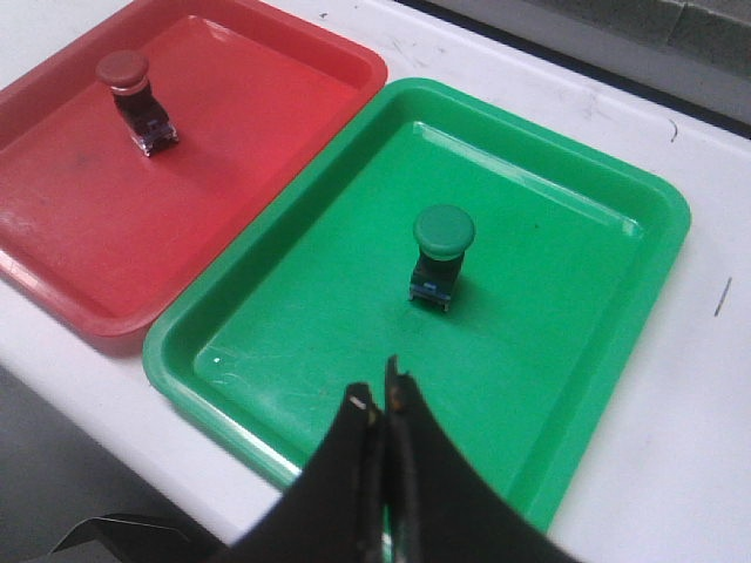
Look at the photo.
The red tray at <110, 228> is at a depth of 44.1 centimetres.
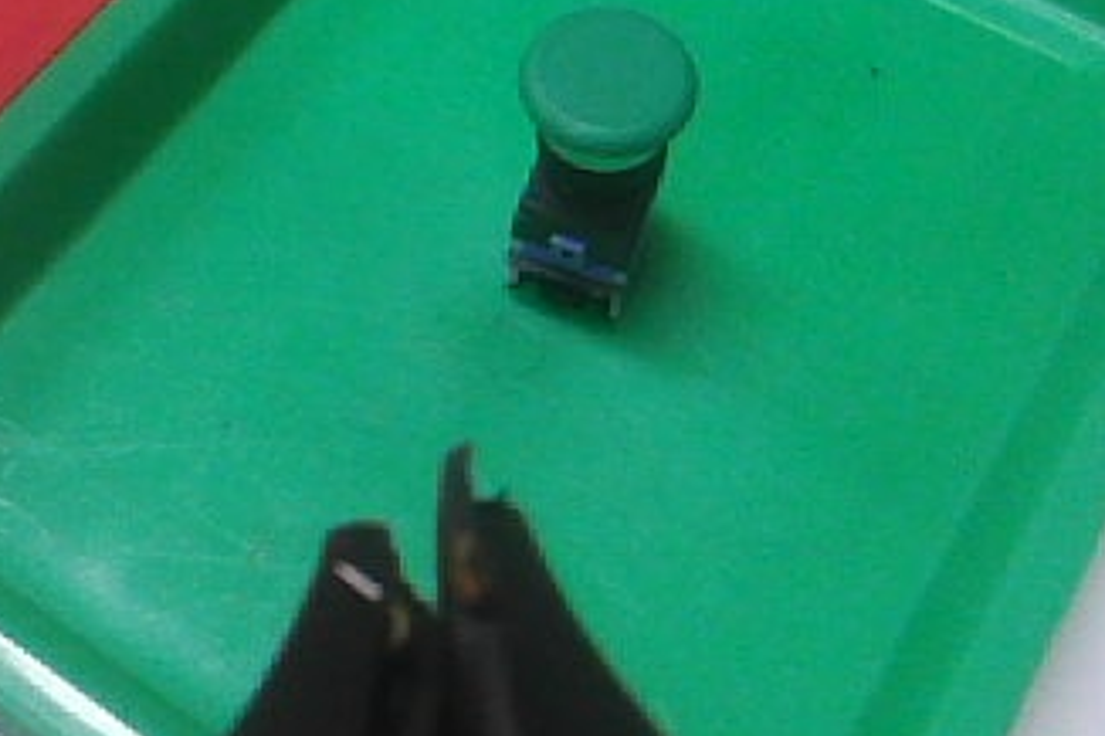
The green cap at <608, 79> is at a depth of 35.2 centimetres.
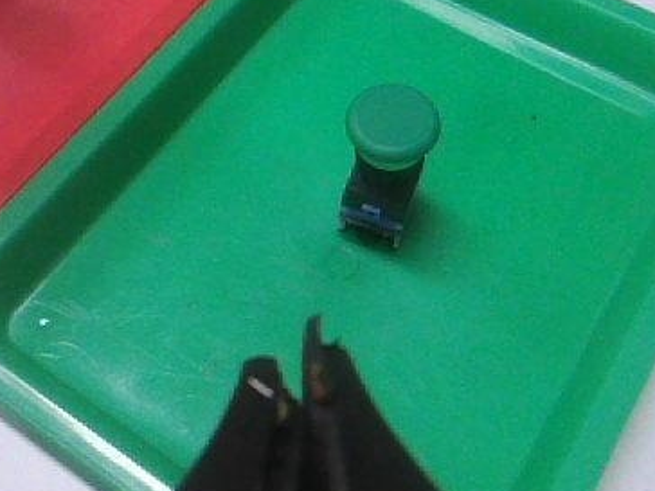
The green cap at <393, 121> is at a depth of 35.2 centimetres.
